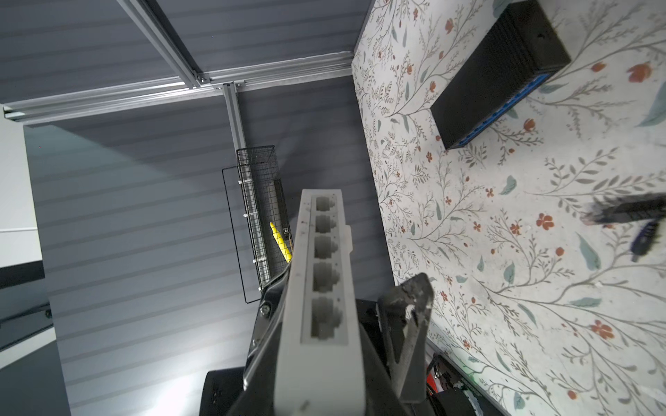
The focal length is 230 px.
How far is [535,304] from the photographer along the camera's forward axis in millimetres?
266

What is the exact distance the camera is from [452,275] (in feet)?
1.342

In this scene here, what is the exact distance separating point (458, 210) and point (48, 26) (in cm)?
79.6

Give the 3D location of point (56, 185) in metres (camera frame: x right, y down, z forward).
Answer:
(-0.716, -0.043, 0.631)

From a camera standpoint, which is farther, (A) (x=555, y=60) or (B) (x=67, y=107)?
(B) (x=67, y=107)

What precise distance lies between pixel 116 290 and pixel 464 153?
0.868m

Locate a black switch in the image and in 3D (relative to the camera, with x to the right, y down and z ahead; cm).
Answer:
[500,71], at (17.5, -11.9, 22.7)

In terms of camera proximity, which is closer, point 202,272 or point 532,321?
point 532,321

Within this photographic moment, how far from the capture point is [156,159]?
0.664m

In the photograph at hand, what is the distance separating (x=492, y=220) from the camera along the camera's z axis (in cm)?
30.3

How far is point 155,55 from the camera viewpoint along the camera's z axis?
563mm

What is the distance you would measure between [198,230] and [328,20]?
2.038 ft

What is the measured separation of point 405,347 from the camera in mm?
148

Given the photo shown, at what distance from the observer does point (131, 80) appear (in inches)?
24.66

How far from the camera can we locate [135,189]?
25.72 inches

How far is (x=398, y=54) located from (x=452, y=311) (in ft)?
1.511

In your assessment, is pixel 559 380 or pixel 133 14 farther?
pixel 133 14

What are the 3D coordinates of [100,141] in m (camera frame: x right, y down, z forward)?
(-0.612, -0.160, 0.650)
